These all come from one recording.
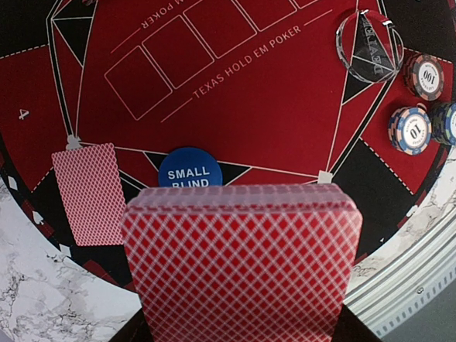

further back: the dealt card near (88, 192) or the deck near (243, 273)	the dealt card
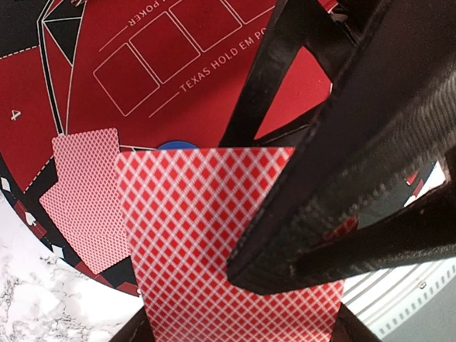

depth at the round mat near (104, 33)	17 cm
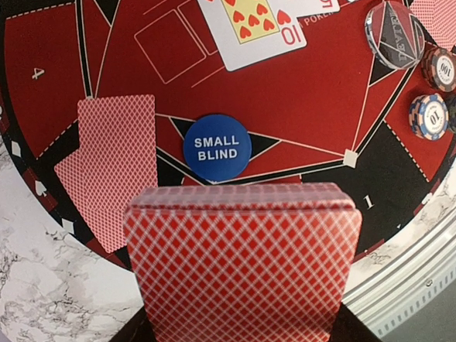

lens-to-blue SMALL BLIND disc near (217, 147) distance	19 cm
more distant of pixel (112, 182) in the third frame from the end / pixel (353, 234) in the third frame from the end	pixel (112, 182) in the third frame from the end
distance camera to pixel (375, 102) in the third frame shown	18 cm
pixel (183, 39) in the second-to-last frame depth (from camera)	17 cm
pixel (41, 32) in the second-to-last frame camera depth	16 cm
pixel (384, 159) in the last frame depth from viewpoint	20 cm
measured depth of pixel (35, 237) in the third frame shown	20 cm
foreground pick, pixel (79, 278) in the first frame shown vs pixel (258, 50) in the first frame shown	pixel (258, 50) in the first frame shown
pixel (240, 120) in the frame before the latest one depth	10 cm
